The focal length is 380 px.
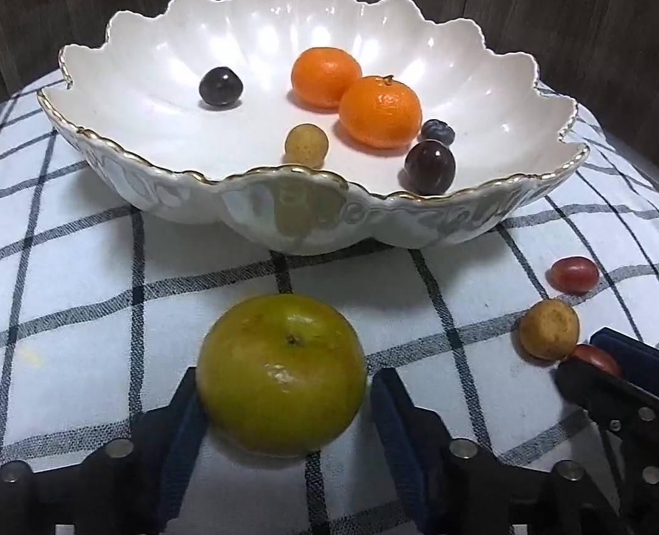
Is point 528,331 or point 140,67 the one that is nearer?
point 528,331

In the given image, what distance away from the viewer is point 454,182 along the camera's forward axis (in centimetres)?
19.4

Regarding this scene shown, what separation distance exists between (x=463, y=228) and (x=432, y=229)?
1.1cm

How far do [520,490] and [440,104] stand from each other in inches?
9.77

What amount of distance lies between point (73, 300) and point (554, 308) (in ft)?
0.653

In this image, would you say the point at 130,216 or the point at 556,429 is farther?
the point at 130,216

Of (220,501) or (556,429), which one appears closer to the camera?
(220,501)

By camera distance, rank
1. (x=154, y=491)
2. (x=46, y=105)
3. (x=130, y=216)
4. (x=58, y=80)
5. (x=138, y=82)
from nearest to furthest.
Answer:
(x=154, y=491) < (x=46, y=105) < (x=130, y=216) < (x=138, y=82) < (x=58, y=80)

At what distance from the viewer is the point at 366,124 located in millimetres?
191

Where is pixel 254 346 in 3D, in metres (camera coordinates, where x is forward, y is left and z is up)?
(0.091, 0.018, -0.019)

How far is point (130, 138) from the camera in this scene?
173mm

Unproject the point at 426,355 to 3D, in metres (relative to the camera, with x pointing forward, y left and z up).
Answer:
(0.141, -0.038, -0.034)

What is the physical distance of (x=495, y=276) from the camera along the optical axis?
0.172 meters

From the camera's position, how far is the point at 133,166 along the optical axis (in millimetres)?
94

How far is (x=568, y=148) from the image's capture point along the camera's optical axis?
13.9 centimetres

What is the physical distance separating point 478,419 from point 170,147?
0.197 metres

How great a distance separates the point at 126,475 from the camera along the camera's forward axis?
0.207 feet

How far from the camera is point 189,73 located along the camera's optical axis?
8.94 inches

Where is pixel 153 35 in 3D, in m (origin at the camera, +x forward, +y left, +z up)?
(0.206, 0.116, 0.162)

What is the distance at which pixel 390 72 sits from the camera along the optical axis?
0.270m

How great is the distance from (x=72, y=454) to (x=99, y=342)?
0.045 meters

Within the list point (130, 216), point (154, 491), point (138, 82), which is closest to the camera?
point (154, 491)

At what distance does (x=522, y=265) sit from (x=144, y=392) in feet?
0.590
